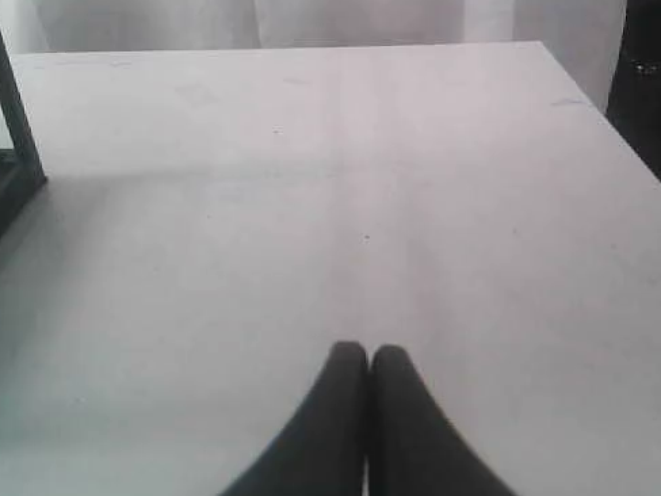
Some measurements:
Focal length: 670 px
Tell me the distance from the camera to the surface at 249,21.
I'd estimate 0.83 m.
Which is further off, the surface at 23,315 or the surface at 60,31?
the surface at 60,31
Give me the direct distance from the surface at 92,23 to the surface at 119,0.
Around 0.05 m.
